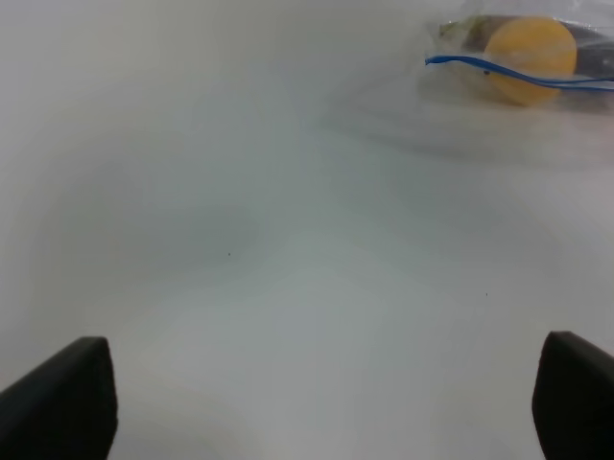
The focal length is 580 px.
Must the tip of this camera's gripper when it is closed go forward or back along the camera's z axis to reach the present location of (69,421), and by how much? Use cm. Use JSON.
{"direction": "back", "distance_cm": 2.1}

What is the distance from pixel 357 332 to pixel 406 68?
1.010 feet

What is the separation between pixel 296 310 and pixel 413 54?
331 millimetres

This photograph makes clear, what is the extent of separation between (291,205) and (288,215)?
0.42 inches

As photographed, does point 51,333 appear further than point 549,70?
No

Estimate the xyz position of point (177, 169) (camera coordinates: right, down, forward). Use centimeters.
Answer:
(-11.5, -5.5, 49.6)

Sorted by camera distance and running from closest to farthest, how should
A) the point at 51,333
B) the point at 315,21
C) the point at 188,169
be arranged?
1. the point at 51,333
2. the point at 188,169
3. the point at 315,21

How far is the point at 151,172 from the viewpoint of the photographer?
49.1 centimetres

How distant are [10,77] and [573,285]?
527 mm

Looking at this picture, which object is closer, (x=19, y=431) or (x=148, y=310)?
(x=19, y=431)

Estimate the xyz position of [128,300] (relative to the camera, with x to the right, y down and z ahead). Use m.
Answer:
(-0.132, 0.048, 0.418)

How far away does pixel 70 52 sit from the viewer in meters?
0.58

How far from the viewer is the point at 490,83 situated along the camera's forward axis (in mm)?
562

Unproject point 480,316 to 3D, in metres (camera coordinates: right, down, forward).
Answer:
(0.123, 0.061, 0.429)

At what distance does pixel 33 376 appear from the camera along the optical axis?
103mm

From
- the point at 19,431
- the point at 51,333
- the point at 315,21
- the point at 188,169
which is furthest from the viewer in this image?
the point at 315,21

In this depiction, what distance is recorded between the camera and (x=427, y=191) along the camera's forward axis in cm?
50.1

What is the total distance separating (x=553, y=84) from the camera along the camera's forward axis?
0.52 meters

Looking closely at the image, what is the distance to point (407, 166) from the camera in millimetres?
518

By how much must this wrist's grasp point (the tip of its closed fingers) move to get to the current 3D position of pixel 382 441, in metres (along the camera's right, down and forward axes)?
(0.041, 0.101, 0.244)

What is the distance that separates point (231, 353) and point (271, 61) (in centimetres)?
32.0

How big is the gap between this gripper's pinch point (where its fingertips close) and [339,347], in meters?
0.29

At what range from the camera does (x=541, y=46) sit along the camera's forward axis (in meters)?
0.50

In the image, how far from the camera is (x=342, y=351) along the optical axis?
40.5cm

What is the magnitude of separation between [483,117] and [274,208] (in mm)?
231

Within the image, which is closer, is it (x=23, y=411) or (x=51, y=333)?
(x=23, y=411)

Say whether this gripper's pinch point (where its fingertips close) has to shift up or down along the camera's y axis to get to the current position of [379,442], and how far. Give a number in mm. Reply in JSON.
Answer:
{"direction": "down", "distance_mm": 101}
